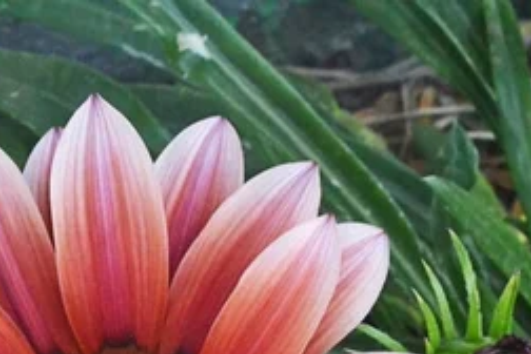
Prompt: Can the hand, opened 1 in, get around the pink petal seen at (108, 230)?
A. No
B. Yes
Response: B

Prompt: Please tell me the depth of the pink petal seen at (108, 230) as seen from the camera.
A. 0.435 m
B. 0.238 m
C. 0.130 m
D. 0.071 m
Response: B

